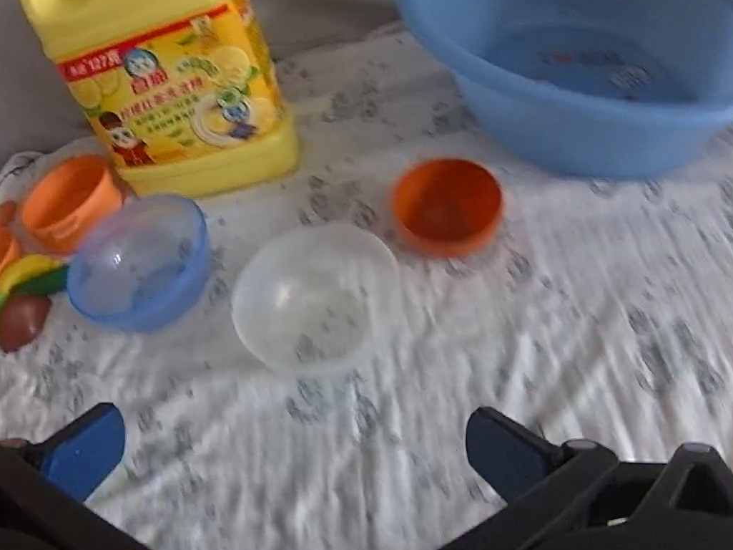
Prompt: If you measured straight from the small orange bowl @ 445,202 to the translucent blue bowl @ 139,270 with a ruler, what would you get?
Response: Approximately 22.3 centimetres.

Prompt: Is the small orange bowl @ 445,202's width bigger than 10 centimetres? Write 1 for yes and 0 for no.
Response: 0

Prompt: Looking at this photo, what's the depth of the small orange bowl @ 445,202?
Response: Approximately 32.2 centimetres.

